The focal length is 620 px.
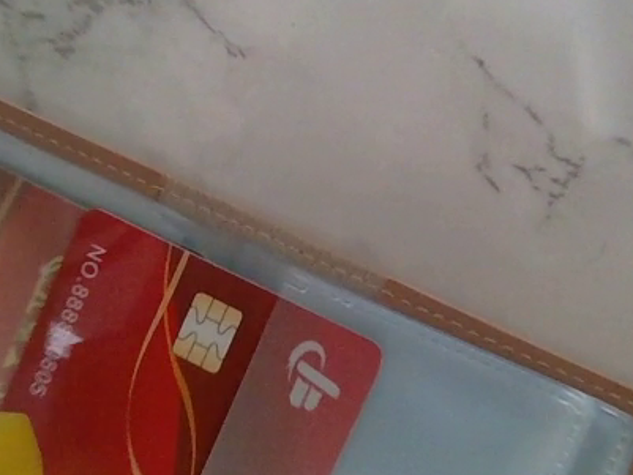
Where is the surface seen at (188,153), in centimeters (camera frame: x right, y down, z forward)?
(-2.3, -1.5, 11.4)

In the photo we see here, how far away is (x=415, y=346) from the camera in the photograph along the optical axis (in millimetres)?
100

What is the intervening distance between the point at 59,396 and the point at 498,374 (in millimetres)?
71

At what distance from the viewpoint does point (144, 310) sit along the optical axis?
3.99 inches

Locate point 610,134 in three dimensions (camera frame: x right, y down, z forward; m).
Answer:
(0.050, -0.017, 0.103)

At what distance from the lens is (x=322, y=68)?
0.11 m

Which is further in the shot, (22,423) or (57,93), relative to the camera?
(57,93)

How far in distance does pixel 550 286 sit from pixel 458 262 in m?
0.02

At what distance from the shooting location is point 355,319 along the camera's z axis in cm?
10.2

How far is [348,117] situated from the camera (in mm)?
110

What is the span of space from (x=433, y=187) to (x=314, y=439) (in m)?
0.05

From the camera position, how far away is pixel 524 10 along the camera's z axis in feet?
0.34

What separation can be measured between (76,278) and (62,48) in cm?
4.6

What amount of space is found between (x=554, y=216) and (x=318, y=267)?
0.137ft

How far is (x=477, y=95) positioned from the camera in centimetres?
10.6

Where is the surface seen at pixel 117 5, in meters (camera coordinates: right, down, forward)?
(-0.037, -0.044, 0.116)

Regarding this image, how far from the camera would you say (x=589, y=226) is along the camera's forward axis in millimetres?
103

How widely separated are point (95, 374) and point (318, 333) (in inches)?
1.46

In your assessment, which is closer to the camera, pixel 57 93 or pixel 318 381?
pixel 318 381

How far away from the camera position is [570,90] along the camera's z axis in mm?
103
